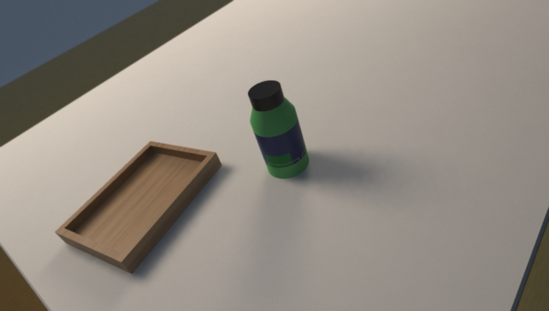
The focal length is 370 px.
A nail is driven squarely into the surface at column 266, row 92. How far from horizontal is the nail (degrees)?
about 90 deg

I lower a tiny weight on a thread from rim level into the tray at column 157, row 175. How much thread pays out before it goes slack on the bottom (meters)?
about 0.012 m

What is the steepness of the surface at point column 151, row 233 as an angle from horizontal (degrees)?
about 89 deg

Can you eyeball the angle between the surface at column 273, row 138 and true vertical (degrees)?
about 1 deg

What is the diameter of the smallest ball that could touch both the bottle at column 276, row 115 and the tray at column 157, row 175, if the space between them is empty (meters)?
about 0.055 m

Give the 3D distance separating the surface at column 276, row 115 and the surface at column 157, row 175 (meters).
about 0.170 m

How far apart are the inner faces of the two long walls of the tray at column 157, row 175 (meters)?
about 0.091 m

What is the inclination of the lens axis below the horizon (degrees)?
about 38 deg

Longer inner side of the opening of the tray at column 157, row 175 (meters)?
about 0.128 m

